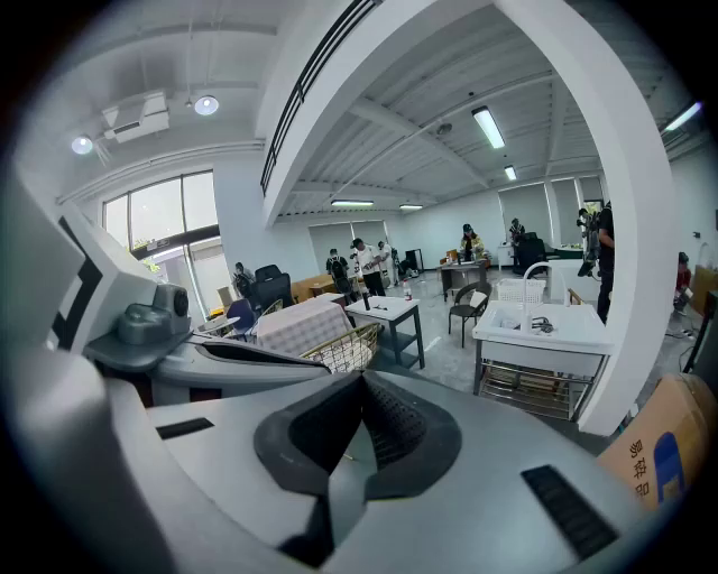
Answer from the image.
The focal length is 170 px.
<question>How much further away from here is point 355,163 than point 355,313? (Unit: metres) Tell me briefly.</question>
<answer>In this image, point 355,163 is behind point 355,313 by roughly 0.91 m.</answer>
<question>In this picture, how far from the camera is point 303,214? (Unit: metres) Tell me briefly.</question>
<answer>Along the camera's viewing axis, point 303,214 is 4.59 m out.</answer>
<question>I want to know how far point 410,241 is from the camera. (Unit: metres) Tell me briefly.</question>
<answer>Looking through the camera, point 410,241 is about 6.44 m away.</answer>
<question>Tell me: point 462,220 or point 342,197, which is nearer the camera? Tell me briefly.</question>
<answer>Of point 462,220 and point 342,197, the lower depth value goes to point 342,197.</answer>
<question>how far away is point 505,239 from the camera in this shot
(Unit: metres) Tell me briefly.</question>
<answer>Point 505,239 is at a depth of 4.37 m.</answer>
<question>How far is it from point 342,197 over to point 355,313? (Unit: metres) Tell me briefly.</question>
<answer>Point 342,197 and point 355,313 sit about 3.21 m from each other.</answer>
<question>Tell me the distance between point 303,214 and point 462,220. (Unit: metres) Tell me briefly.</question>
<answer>In the real scene, point 303,214 and point 462,220 are separated by 5.26 m, point to point.</answer>
